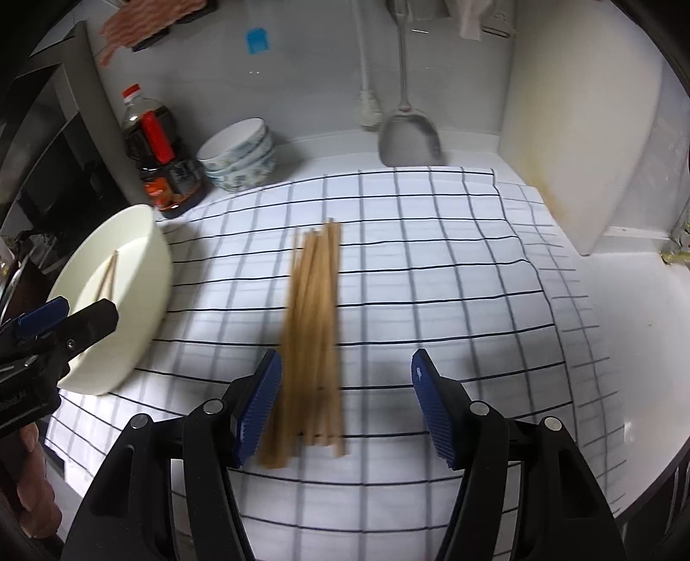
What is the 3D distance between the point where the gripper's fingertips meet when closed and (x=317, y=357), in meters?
0.095

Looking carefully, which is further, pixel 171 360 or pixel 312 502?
pixel 171 360

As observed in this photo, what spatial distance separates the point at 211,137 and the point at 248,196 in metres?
0.183

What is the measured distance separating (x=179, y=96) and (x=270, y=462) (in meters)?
0.551

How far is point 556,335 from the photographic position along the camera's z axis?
19.6cm

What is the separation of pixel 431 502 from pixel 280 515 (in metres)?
0.113

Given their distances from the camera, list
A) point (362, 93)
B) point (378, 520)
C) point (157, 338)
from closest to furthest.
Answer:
point (378, 520)
point (157, 338)
point (362, 93)

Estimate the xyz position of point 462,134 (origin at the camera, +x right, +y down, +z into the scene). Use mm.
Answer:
(212, -292, 386)

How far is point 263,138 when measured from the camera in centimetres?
32.5

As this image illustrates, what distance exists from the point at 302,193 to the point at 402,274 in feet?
0.587

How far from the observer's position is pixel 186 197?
37.7 cm

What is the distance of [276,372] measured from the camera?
0.364 feet

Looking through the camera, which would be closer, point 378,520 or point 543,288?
point 378,520

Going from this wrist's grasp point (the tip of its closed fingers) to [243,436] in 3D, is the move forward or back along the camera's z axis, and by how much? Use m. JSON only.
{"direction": "back", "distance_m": 0.061}

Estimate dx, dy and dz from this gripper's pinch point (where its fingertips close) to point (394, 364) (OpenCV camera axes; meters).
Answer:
(0.039, 0.021, 0.083)

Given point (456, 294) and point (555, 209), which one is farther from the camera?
point (555, 209)

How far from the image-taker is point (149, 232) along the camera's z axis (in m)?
0.233

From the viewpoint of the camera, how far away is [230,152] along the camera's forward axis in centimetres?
30.1

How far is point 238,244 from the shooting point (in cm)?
31.8

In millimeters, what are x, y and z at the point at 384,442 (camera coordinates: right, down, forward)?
(29, 111, 176)

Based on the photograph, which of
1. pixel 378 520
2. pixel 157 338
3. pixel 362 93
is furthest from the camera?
pixel 362 93

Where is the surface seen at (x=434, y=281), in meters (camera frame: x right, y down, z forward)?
(0.087, -0.013, 0.252)

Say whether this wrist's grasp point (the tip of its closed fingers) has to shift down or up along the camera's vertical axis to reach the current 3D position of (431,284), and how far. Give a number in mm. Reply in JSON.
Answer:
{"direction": "up", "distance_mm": 46}

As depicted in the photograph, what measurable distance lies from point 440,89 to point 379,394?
0.457 metres

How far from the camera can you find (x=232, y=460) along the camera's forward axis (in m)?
0.061

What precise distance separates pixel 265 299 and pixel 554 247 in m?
0.356

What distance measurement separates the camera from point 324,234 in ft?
0.998
